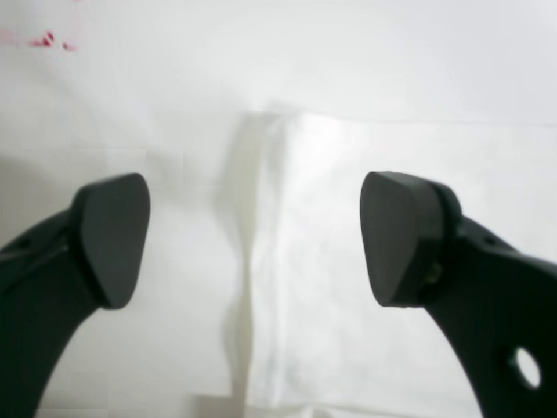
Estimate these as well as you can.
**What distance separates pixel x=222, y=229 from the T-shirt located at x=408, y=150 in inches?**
roughly 4.7 inches

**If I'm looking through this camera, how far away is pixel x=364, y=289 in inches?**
roughly 7.5 inches

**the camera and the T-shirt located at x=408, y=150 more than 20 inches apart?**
no

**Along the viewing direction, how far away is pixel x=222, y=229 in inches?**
roughly 7.3 inches

